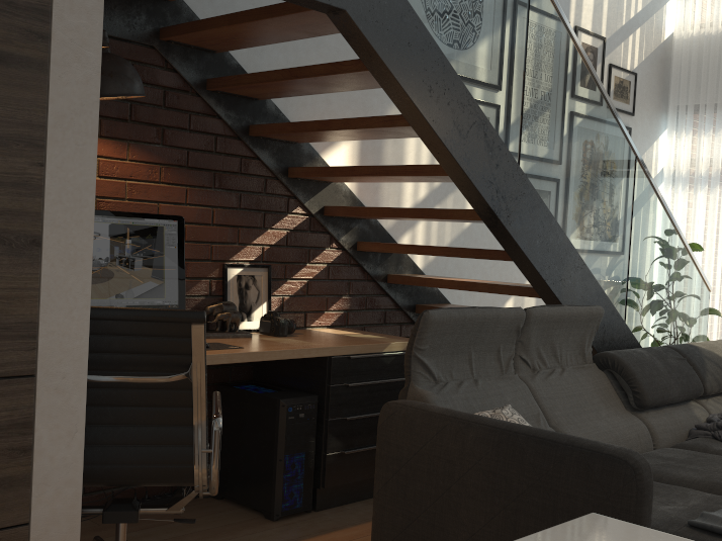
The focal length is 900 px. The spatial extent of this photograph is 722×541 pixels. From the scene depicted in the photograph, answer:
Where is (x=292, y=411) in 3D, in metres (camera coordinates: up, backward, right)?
(-0.60, -3.86, -0.29)

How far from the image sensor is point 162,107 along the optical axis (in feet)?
13.1

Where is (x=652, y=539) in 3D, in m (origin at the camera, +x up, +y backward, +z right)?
(-0.36, -1.17, 0.39)

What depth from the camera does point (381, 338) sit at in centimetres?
441

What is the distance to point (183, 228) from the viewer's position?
3.93m

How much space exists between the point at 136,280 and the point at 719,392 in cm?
300

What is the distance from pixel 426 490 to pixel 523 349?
3.09ft

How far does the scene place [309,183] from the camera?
4.60m

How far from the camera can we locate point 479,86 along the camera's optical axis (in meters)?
3.69

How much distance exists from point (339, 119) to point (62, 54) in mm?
1757

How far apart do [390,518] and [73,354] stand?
139 centimetres

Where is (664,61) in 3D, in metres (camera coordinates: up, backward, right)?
(1.71, -7.20, 2.48)

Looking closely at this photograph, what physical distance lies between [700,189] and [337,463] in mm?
4338

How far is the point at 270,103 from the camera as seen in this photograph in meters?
4.39

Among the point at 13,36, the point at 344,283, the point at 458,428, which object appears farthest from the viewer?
the point at 344,283

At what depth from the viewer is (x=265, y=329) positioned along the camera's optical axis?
14.0ft

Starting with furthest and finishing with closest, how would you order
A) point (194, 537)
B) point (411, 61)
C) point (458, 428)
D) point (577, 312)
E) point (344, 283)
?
1. point (344, 283)
2. point (577, 312)
3. point (194, 537)
4. point (411, 61)
5. point (458, 428)

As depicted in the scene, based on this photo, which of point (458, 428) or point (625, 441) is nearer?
point (458, 428)

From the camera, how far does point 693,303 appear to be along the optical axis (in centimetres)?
525

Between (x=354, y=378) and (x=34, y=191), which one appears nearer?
(x=34, y=191)

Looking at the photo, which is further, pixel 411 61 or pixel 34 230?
pixel 411 61

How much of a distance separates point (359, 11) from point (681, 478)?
2.07 m

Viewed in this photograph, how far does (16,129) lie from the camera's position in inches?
85.3
